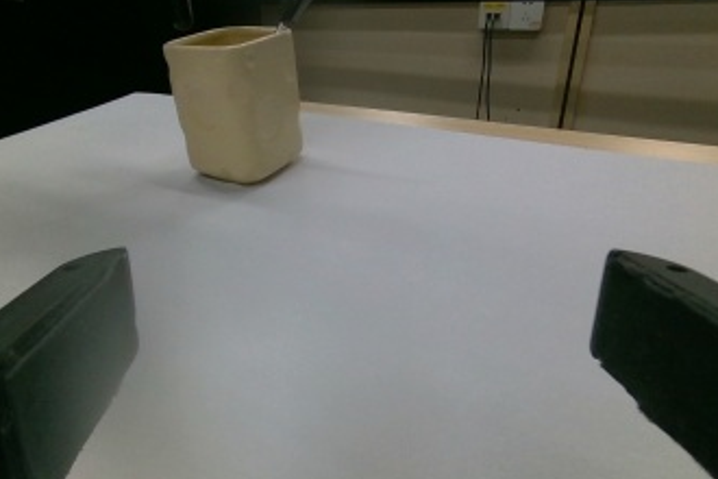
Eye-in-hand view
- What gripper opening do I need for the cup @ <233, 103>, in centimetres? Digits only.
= 9.7
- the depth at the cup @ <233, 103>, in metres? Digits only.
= 0.342
